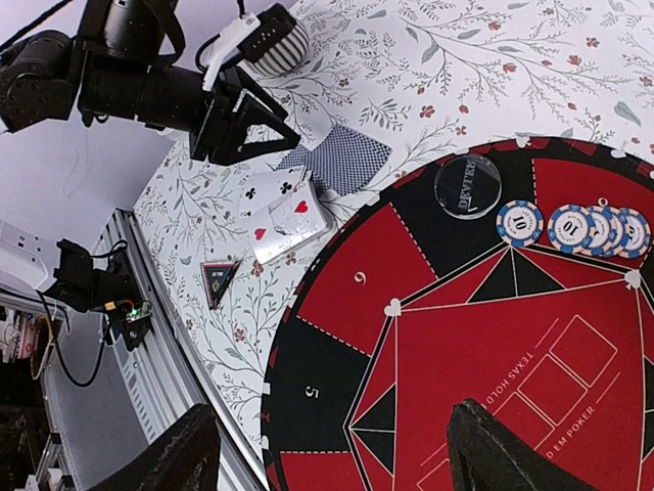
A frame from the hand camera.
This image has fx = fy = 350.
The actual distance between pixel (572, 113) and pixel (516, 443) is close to 31.3 cm.
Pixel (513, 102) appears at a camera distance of 28.8 cm.
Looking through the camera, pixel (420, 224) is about 30.1 cm away.
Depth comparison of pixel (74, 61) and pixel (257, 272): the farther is pixel (257, 272).
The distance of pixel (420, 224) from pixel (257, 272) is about 18.7 cm.
